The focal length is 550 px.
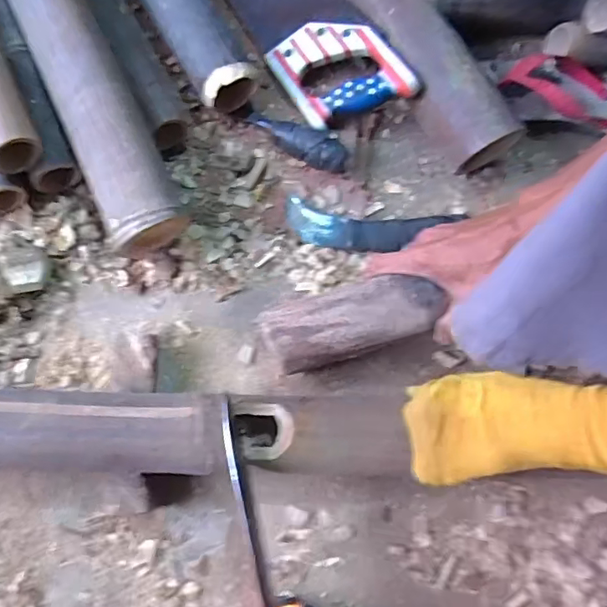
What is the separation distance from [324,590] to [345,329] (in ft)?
0.760

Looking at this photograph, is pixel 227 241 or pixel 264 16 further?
pixel 264 16

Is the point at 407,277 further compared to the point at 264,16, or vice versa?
the point at 264,16

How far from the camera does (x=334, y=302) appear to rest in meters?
0.515

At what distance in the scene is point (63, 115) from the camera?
1.717ft

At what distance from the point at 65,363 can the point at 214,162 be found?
0.904 feet

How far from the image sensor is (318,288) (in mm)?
596

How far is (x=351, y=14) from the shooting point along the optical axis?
64.3 cm

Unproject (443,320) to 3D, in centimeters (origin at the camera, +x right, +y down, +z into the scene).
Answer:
(11.0, 1.2, 51.1)

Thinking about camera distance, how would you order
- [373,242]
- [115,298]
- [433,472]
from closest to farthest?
1. [433,472]
2. [115,298]
3. [373,242]

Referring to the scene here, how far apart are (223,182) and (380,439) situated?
310 millimetres

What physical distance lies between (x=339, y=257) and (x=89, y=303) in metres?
0.268

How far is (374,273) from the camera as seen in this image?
52.8 cm

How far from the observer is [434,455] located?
48.2 centimetres

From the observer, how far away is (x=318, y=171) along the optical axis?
623mm

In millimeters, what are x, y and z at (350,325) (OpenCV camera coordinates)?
(34, 17, 510)

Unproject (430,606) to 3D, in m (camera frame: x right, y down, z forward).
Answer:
(0.100, 0.262, 0.536)

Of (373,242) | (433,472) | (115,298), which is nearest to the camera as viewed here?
(433,472)

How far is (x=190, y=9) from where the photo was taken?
57.9 centimetres

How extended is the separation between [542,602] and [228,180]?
489mm

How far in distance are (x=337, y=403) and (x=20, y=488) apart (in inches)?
11.93

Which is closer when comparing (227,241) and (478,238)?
(478,238)

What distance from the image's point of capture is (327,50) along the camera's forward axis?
631 millimetres
